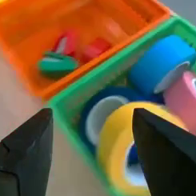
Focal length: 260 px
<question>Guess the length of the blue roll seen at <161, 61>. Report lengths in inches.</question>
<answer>2.3 inches</answer>
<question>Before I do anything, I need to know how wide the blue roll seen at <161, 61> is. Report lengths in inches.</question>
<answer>1.4 inches</answer>
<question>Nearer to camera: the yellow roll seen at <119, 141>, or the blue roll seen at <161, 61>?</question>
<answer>The yellow roll</answer>
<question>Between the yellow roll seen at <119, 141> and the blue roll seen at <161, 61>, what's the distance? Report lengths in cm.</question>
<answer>8.7 centimetres</answer>
